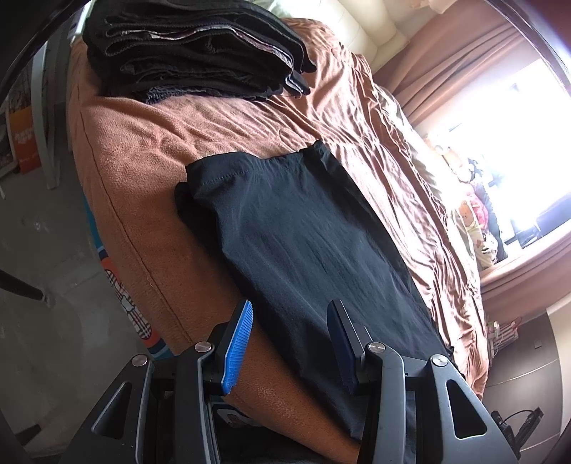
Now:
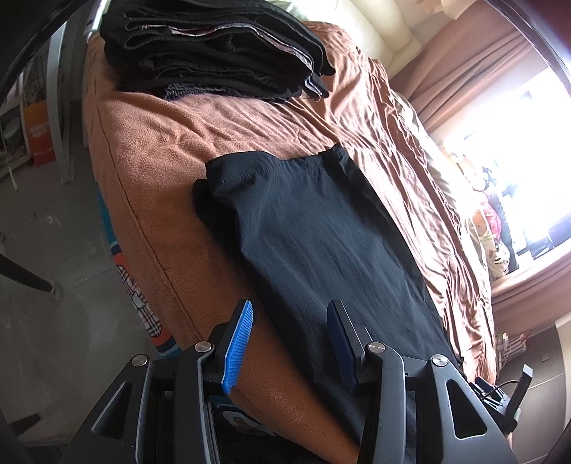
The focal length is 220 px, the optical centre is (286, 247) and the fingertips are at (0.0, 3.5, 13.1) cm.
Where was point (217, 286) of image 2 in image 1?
[202, 286]
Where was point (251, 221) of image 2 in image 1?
[231, 221]
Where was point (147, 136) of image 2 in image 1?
[130, 141]
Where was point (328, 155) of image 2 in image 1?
[309, 152]
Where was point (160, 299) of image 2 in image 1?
[147, 301]
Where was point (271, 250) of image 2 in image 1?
[252, 249]
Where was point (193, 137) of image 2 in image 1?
[174, 140]
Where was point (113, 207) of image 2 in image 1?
[98, 212]
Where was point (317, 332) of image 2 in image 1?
[300, 328]
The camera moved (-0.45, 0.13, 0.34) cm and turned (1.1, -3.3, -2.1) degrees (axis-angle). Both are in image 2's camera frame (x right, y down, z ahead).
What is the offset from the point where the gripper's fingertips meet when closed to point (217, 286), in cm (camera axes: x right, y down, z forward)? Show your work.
In image 1: (202, 286)
Lens distortion: small
With the camera's turn undone = (202, 286) rotated by (-1.1, 3.3, 2.1) degrees = (215, 287)
Parallax in x = 215 - 217 = -2 px, too small to triangulate
Depth ≈ 13.3 cm
Right of the camera ≈ -4.4 cm
Down from the camera ≈ 2.4 cm
From the fingertips = (right, down, depth) - fingertips = (-4.4, 2.4, 13.3) - (0.0, 3.5, 13.1) = (-4.4, -1.1, 0.2) cm
Would the fingertips close on that exact spot? maybe
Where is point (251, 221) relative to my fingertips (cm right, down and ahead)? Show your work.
In image 1: (231, 221)
Lens distortion: small
With the camera's turn undone = (231, 221) rotated by (-1.1, 3.3, 2.1) degrees = (245, 224)
Parallax in x = 245 - 251 = -6 px, too small to triangulate
Depth ≈ 14.7 cm
Right of the camera = (x - centre x) × depth / focal length = (251 - 286) × 14.7 / 220 = -2.3 cm
Down from the camera = (y - centre y) × depth / focal length = (221 - 247) × 14.7 / 220 = -1.7 cm
From the fingertips = (right, down, depth) - fingertips = (-2.3, -1.7, 14.7) - (0.0, 3.5, 13.1) = (-2.3, -5.2, 1.6) cm
Would the fingertips close on that exact spot? no
